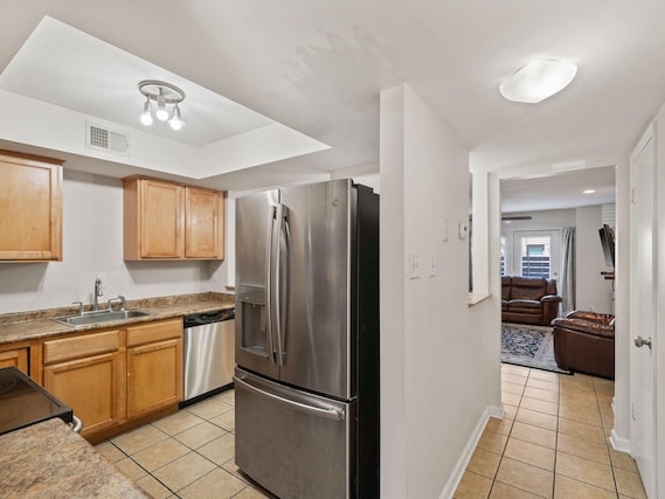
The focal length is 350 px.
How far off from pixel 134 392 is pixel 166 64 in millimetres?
2532

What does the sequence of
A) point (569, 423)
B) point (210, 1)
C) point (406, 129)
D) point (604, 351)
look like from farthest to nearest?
point (604, 351), point (569, 423), point (406, 129), point (210, 1)

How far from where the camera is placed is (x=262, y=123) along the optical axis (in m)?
2.78

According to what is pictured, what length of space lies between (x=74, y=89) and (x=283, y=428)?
245cm

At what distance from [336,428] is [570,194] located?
5.40 meters

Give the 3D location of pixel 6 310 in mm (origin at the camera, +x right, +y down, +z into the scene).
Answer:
(-2526, 471, 2700)

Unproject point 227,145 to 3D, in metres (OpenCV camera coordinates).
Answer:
(-0.96, -0.95, 3.16)

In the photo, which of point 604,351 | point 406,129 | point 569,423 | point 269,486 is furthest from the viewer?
point 604,351

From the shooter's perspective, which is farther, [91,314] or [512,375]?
[512,375]

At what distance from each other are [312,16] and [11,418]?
158 cm

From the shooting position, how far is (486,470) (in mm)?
2289

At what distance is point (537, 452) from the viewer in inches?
97.3

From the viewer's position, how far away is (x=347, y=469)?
170cm

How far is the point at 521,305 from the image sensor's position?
6.69 metres

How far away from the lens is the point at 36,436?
0.99 meters

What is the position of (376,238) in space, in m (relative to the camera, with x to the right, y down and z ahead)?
(0.26, -0.06, 2.00)

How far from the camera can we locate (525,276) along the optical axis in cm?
777

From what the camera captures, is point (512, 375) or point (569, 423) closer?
point (569, 423)

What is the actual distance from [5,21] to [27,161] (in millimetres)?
1830

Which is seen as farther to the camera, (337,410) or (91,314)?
(91,314)

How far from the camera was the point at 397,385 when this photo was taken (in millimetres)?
1555

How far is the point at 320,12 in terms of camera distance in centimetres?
109

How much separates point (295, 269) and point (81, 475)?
121 centimetres
